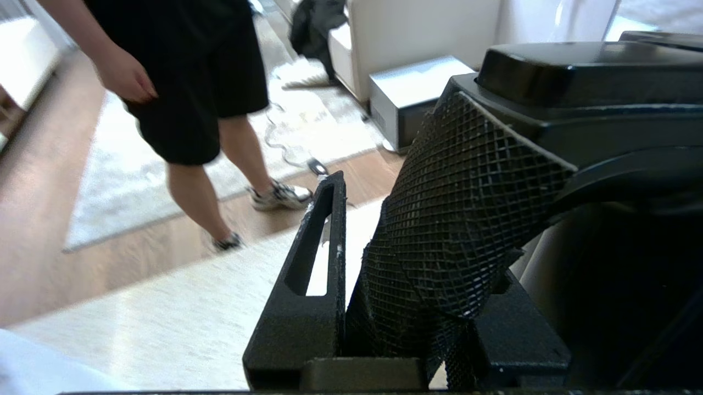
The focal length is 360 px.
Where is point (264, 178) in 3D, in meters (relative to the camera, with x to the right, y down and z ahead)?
(-0.365, -0.097, 1.487)

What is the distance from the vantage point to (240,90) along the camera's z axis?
103.7 cm

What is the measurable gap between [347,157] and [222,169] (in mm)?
648

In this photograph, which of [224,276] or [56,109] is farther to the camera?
[56,109]

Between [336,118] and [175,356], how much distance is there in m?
1.834

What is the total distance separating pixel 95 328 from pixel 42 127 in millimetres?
2718

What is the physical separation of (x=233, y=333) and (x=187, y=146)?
0.815m

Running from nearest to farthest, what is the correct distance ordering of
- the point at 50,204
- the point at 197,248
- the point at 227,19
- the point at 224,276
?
the point at 224,276
the point at 227,19
the point at 197,248
the point at 50,204

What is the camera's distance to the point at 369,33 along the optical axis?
1625 mm

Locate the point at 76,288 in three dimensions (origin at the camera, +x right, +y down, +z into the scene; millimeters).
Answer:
(-1063, 335, 1359)

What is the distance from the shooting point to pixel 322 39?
2.081 meters

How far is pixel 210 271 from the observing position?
0.345 metres

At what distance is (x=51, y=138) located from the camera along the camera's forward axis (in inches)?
85.17

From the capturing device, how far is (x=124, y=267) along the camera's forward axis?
141.5 centimetres

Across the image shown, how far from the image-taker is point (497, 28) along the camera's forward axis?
73.26 inches

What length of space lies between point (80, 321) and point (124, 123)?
2301 millimetres

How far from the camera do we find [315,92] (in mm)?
2253

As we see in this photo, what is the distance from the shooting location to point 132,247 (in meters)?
1.487

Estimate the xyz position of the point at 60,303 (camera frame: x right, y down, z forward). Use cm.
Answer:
(-108.7, 37.9, 131.2)

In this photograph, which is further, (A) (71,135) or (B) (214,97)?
(A) (71,135)

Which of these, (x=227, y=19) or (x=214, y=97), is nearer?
(x=227, y=19)

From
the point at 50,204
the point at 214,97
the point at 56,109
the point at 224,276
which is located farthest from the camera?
the point at 56,109

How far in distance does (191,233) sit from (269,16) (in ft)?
8.218
